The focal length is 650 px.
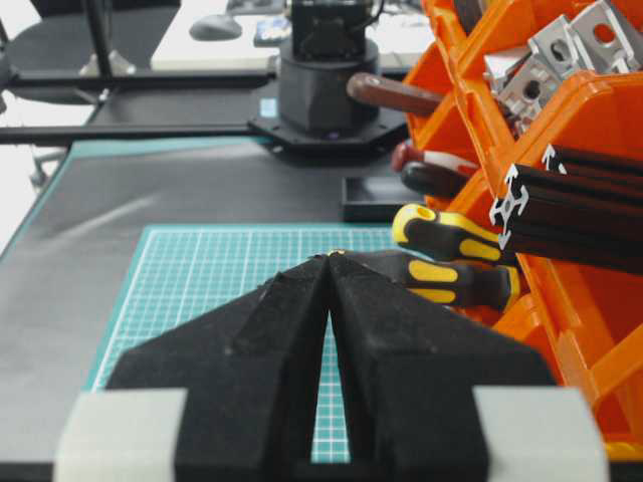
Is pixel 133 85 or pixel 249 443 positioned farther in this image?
pixel 133 85

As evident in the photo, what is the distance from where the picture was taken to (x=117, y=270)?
22.27 inches

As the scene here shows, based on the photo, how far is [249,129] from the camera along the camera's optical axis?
74.5 centimetres

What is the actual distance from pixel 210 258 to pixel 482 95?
343 mm

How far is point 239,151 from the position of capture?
0.723 metres

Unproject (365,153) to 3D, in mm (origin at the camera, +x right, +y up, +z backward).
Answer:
(53, 108, -722)

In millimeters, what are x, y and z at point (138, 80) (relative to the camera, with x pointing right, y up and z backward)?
(-232, 220, -845)

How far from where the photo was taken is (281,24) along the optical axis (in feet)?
3.241

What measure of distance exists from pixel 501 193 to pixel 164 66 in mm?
766

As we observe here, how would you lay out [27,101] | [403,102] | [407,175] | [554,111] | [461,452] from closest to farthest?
1. [461,452]
2. [554,111]
3. [407,175]
4. [403,102]
5. [27,101]

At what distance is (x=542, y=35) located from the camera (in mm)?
287

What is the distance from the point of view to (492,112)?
0.911 ft

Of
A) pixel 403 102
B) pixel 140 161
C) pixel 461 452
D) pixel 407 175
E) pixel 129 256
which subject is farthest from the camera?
pixel 140 161

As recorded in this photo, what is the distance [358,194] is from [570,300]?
17.83 inches

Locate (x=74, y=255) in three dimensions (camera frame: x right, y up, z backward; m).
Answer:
(-0.216, -0.004, -0.580)

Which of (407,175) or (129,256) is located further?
(129,256)

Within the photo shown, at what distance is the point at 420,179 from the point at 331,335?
170mm

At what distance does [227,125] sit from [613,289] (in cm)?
60.6

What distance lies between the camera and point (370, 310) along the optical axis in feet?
0.350

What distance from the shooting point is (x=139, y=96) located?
32.48 inches

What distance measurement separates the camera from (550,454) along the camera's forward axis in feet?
0.217

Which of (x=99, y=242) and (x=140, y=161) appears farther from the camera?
(x=140, y=161)

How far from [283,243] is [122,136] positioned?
0.265 m
